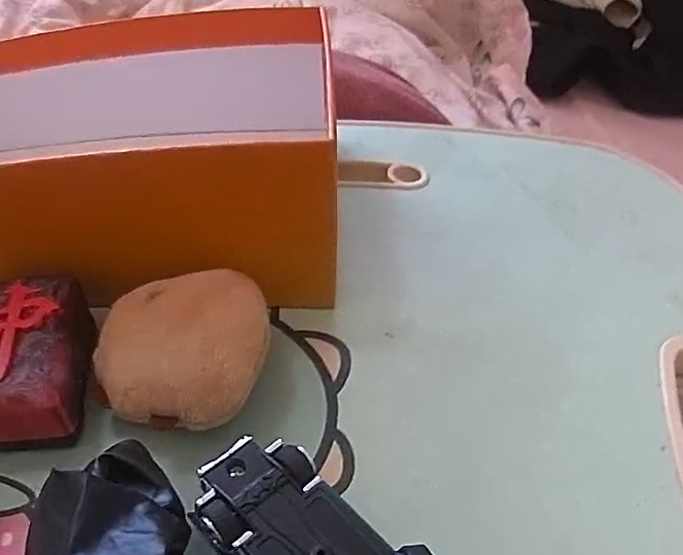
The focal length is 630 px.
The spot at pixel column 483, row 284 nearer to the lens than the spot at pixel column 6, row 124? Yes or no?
Yes.
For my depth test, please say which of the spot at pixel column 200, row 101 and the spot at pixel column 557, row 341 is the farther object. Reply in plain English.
For the spot at pixel column 200, row 101 versus the spot at pixel column 557, row 341, the deeper object is the spot at pixel column 200, row 101.
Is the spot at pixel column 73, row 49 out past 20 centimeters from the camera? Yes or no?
Yes.
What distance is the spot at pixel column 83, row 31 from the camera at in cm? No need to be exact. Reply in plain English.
The distance from the camera to the spot at pixel column 83, row 31 comes out to 27 centimeters.
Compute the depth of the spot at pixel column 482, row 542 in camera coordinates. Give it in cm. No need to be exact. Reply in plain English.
The spot at pixel column 482, row 542 appears at a camera distance of 16 centimeters.
